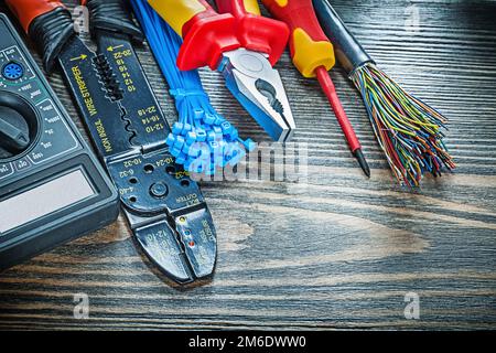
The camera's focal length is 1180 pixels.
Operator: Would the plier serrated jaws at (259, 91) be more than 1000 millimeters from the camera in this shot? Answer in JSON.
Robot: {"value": false}
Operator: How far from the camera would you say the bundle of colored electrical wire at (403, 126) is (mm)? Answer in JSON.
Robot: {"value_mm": 526}
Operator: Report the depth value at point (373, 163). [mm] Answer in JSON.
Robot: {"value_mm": 527}
